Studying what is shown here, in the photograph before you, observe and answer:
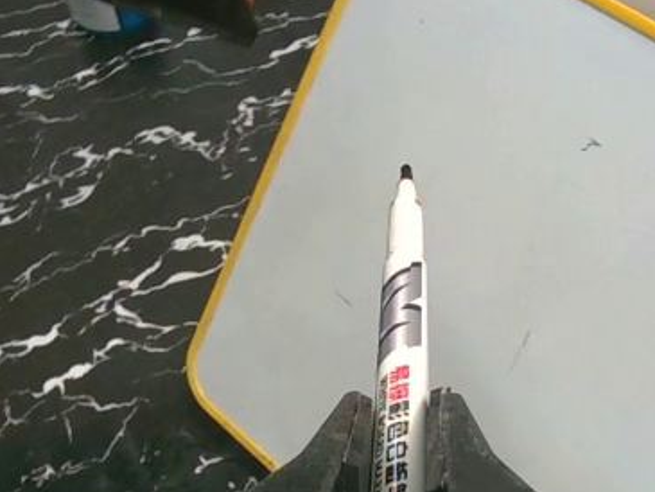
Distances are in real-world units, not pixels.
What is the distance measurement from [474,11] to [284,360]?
0.190 metres

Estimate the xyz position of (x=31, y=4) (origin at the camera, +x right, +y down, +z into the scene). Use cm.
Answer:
(-24.1, -19.8, 70.5)

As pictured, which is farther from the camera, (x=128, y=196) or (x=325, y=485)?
(x=128, y=196)

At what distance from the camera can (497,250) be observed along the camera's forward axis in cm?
32.5

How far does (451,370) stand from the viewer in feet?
1.120

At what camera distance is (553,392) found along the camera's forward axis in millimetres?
315

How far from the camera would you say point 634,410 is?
0.971ft

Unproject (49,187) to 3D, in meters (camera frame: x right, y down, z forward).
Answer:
(-0.189, -0.039, 0.577)

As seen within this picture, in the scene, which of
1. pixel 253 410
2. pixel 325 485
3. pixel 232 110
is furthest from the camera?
pixel 232 110

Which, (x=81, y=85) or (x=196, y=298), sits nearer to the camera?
(x=196, y=298)

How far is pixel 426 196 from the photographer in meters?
0.343

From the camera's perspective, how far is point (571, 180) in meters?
0.304

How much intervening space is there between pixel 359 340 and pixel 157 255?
0.698ft

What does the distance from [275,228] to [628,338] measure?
0.592 feet

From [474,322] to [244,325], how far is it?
0.432 ft

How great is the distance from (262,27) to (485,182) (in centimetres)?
40.6

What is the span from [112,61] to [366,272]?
0.381 m

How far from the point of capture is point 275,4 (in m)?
0.702

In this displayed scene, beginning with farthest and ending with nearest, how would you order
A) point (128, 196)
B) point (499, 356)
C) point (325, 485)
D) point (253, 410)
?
1. point (128, 196)
2. point (253, 410)
3. point (499, 356)
4. point (325, 485)

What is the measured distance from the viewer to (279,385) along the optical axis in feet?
1.317

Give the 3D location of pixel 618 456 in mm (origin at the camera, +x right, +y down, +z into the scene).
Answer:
(120, 87, 301)

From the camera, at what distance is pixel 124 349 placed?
49.3cm

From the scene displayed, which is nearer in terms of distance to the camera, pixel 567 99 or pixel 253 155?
pixel 567 99
